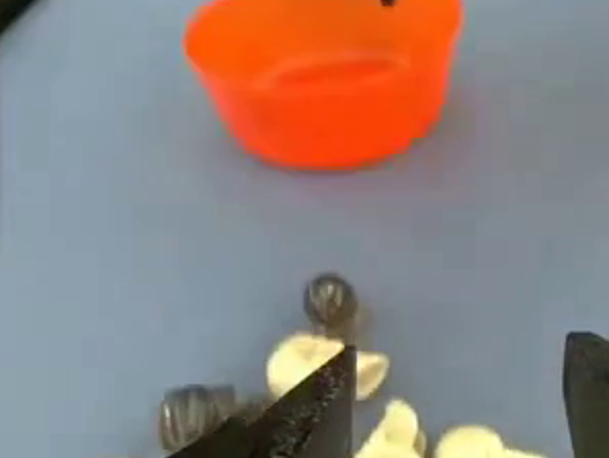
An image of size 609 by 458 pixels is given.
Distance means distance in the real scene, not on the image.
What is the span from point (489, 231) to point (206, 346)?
10.6 centimetres

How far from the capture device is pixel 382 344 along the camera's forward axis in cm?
20.8

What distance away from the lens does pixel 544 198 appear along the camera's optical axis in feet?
0.80

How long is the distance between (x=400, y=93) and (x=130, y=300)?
0.12m

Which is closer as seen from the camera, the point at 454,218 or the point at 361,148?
the point at 454,218

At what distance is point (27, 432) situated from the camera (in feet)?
0.68

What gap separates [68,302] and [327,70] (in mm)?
165

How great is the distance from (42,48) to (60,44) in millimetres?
10

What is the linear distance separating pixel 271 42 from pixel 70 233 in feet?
0.44

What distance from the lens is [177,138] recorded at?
31.2cm

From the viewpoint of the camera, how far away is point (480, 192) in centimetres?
25.1

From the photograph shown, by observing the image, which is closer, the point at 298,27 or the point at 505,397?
the point at 505,397

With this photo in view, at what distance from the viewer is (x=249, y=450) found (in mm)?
67

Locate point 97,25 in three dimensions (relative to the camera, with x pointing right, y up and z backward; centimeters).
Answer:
(-12.1, 12.0, -41.5)

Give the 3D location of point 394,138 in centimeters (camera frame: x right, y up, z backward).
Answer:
(3.7, 3.6, -26.8)

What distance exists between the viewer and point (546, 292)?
8.28 inches

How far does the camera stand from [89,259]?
261 mm

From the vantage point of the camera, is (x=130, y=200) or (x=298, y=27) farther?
(x=298, y=27)

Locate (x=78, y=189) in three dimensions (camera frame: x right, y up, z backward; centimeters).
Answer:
(-9.4, 1.6, -29.4)

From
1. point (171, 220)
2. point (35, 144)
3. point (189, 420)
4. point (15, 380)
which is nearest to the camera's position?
point (189, 420)

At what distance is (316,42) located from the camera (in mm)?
340

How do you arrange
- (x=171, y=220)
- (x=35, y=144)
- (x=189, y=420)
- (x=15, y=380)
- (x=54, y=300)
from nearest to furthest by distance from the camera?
(x=189, y=420), (x=15, y=380), (x=54, y=300), (x=171, y=220), (x=35, y=144)

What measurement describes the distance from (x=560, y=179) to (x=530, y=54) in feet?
0.31
